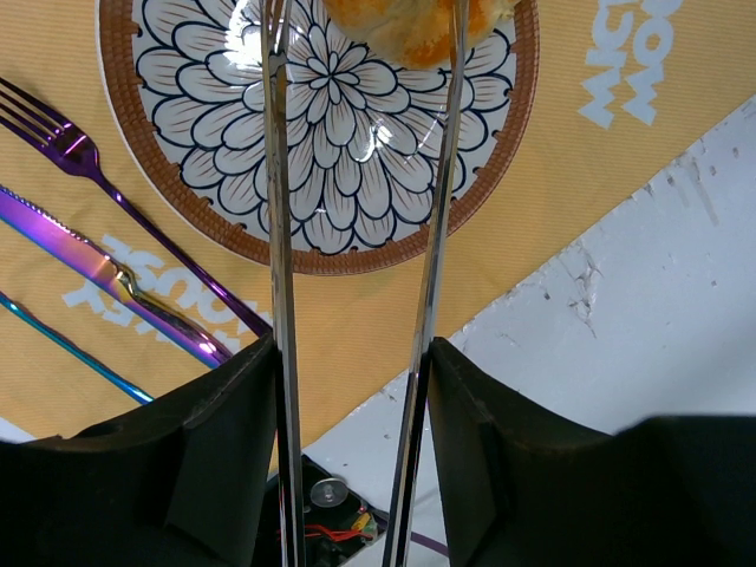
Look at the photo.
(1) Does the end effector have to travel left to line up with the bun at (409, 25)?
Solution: No.
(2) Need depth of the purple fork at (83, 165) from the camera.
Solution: 24.6 cm.
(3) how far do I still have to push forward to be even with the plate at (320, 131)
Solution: 14.5 cm.
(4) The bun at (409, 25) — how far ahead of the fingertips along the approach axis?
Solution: 14.1 cm.
